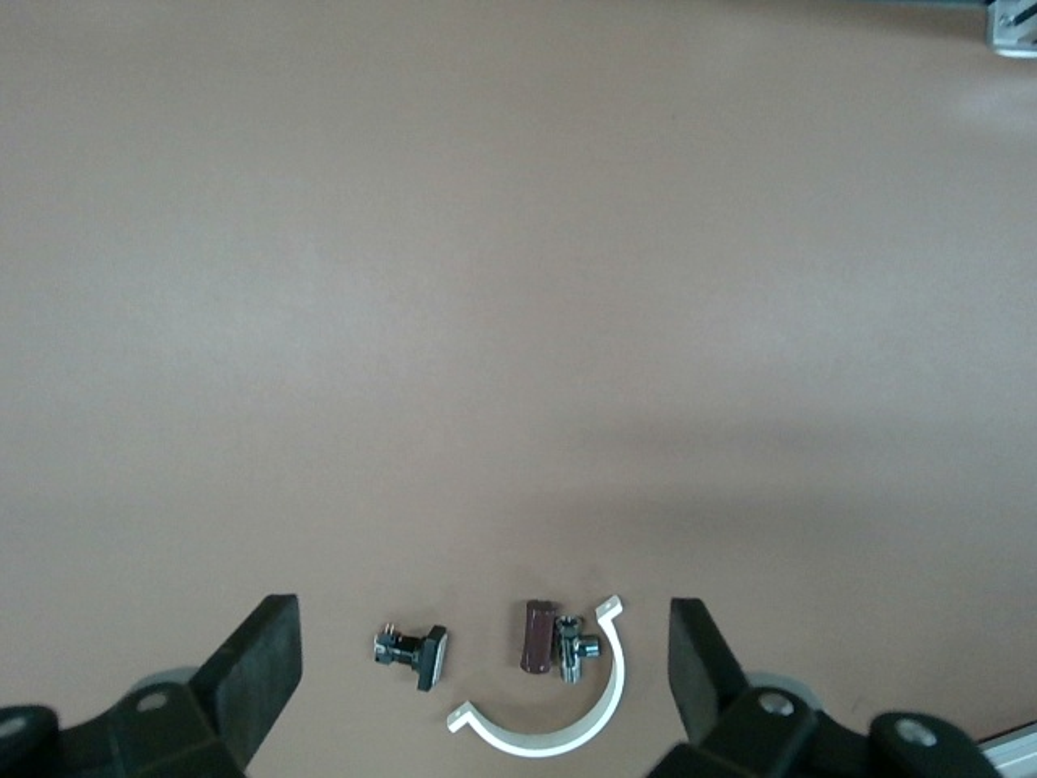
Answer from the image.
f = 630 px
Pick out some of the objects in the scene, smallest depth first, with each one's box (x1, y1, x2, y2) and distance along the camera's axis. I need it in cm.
dark brown cylinder: [520, 600, 557, 674]; 58.1 cm
metal pipe fitting: [556, 616, 601, 684]; 58.9 cm
white curved plastic piece: [447, 596, 625, 759]; 59.5 cm

